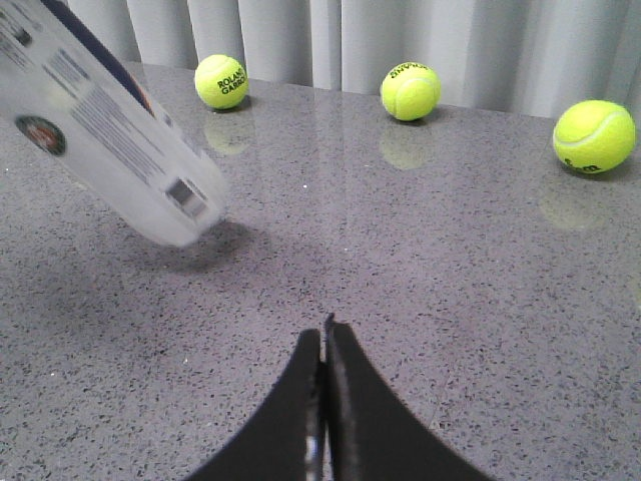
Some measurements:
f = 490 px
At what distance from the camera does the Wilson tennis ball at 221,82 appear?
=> 62.4 cm
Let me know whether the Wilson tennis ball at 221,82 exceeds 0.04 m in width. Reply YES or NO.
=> YES
